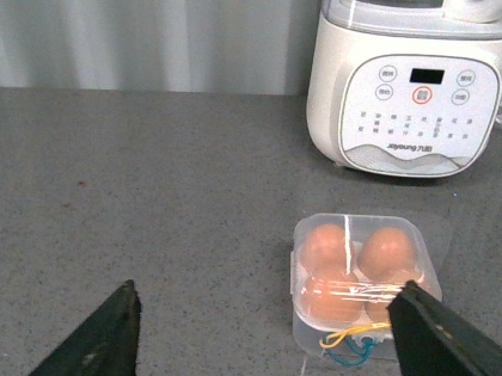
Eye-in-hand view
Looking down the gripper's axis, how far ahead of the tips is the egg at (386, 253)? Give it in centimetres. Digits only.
20.5
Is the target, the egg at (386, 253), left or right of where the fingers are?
right
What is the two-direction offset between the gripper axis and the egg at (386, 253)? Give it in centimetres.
right 11.3; down 14.1
